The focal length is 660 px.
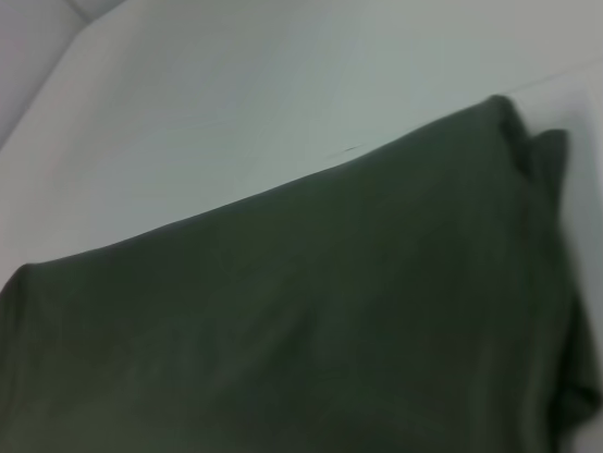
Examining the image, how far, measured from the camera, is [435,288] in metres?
0.317

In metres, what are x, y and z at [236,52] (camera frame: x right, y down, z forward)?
(-0.067, -0.180, 0.690)

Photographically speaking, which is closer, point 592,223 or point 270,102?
point 592,223

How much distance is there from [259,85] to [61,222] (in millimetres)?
261

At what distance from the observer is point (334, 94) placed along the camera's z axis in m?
0.513

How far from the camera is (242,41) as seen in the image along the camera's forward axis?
0.699 m

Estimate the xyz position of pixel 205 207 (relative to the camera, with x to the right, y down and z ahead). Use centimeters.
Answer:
(-7.7, -1.5, 52.5)

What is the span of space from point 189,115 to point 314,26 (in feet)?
0.497

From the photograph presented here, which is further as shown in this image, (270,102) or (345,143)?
(270,102)

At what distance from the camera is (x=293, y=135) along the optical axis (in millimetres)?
512

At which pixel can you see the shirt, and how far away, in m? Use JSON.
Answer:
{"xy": [283, 340], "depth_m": 0.368}

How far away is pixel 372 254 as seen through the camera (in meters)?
0.363

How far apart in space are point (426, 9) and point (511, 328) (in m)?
0.308

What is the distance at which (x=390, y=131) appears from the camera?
0.437m

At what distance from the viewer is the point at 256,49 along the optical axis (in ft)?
2.175

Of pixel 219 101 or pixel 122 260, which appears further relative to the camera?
pixel 219 101

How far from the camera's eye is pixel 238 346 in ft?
1.280

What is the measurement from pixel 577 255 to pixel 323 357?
0.432 feet
